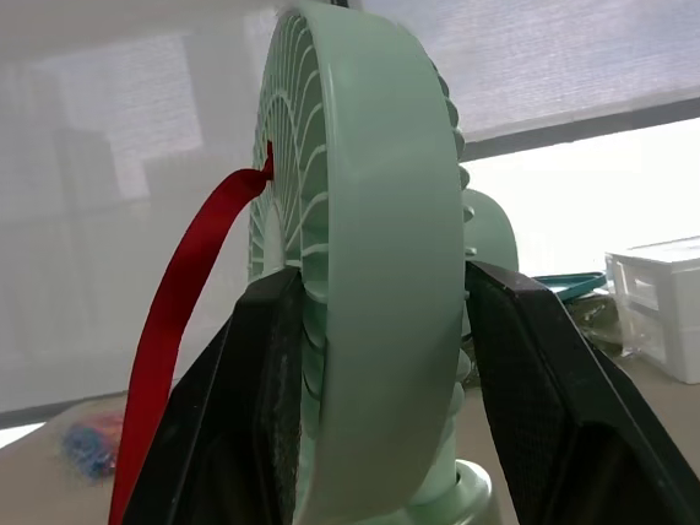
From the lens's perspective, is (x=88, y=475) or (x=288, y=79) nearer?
(x=288, y=79)

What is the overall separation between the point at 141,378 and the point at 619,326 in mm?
468

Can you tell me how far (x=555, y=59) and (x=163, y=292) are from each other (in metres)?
0.766

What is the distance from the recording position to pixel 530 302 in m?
0.073

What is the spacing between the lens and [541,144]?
0.744 metres

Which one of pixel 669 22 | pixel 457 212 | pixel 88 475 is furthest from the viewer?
pixel 669 22

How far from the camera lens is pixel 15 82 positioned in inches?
30.75

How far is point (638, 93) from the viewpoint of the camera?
0.711 meters

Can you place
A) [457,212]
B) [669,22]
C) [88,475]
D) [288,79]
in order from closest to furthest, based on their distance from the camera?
[457,212] → [288,79] → [88,475] → [669,22]

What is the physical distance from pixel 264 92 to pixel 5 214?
32.91 inches

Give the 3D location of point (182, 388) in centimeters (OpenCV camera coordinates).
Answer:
(-2.2, 1.7, 6.5)

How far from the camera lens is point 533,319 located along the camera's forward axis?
7.0 cm

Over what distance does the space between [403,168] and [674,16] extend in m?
0.841

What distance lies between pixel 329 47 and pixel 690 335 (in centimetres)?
40.8

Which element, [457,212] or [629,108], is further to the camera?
[629,108]

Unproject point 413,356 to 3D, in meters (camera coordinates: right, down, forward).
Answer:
(0.011, 0.017, 0.086)

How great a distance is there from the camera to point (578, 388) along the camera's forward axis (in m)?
0.060

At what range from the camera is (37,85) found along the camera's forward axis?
779mm

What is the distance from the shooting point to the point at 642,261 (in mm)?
419

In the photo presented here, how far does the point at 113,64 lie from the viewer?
2.524 ft

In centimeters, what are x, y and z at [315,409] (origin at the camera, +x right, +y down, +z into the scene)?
(-0.6, 2.7, 8.9)

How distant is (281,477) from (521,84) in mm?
776

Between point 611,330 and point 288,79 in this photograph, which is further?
point 611,330
